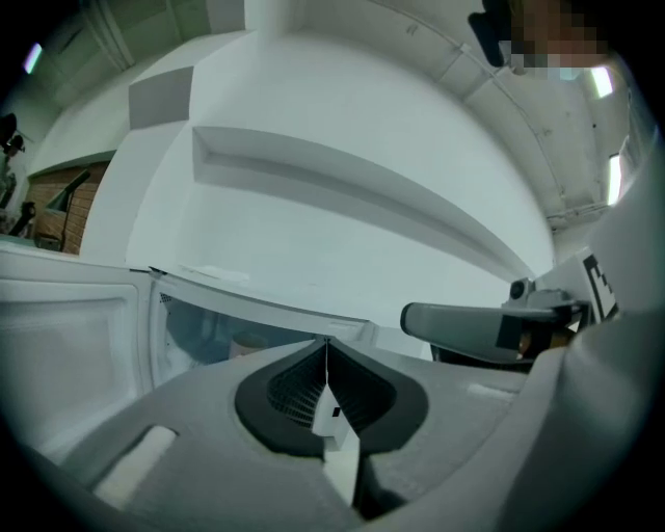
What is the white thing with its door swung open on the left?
It looks like a microwave oven.
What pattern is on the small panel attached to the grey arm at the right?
A black-and-white blocky marker pattern.
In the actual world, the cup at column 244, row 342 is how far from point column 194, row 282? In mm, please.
151
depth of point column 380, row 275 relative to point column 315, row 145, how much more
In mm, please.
172
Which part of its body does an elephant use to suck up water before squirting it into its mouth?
An elephant uses its trunk to suck up water.
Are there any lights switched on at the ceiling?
Yes, there are.
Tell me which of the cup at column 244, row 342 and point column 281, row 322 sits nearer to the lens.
point column 281, row 322
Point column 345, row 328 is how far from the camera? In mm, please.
223
